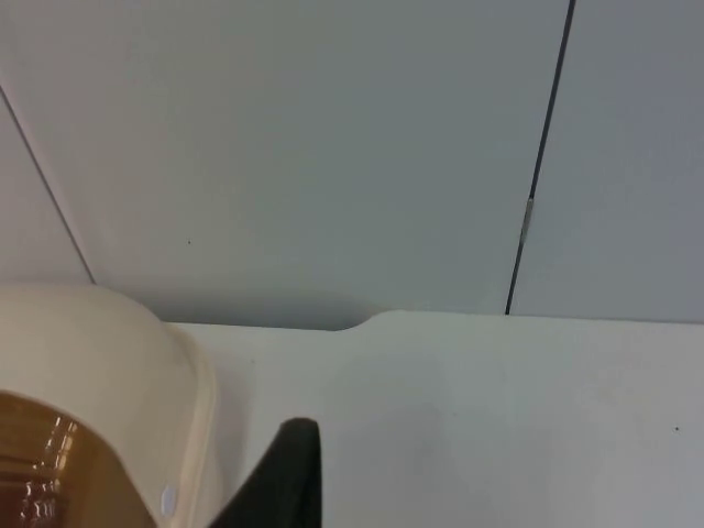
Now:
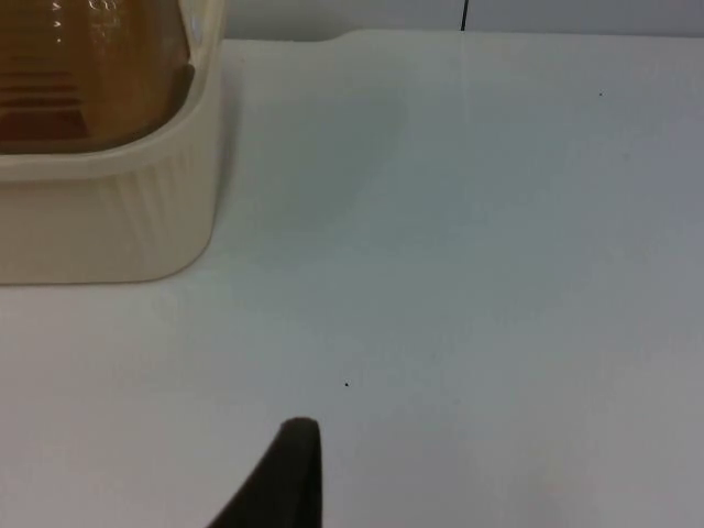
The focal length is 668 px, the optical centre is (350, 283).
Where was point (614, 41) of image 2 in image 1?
[692, 330]
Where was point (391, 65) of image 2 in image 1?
[422, 368]
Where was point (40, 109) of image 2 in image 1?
out of view
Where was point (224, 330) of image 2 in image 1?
out of view
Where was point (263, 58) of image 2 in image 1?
[276, 357]
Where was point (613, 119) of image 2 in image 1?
[696, 469]
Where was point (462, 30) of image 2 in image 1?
[506, 314]
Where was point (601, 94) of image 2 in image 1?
[679, 423]
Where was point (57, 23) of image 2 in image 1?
out of view
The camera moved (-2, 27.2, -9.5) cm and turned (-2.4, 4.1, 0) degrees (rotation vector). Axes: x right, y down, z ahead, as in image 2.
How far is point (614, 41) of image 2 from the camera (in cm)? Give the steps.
In image 1: (692, 330)
Lens distortion: small
Without the rotation = (692, 330) rotated by (2.4, -4.1, 0) degrees = (633, 301)
Parallax in y = 301 - 41 = 260 px
Pixels from centre = 301 - 283 = 18 px
Depth = (focal length · move down - pixels from centre · move ahead) / parallax = (668 · 27.2 - 18 · (-9.5)) / 260 = (18169.6 - (-171)) / 260 = 18340.6 / 260 = 70.5 cm
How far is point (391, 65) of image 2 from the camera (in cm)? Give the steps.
In image 1: (422, 368)
Lens distortion: small
Without the rotation = (422, 368) rotated by (2.4, -4.1, 0) degrees = (374, 339)
Parallax in y = 339 - 65 = 274 px
Pixels from centre = 339 - 283 = 56 px
Depth = (focal length · move down - pixels from centre · move ahead) / parallax = (668 · 27.2 - 56 · (-9.5)) / 274 = (18169.6 - (-532)) / 274 = 18701.6 / 274 = 68.3 cm
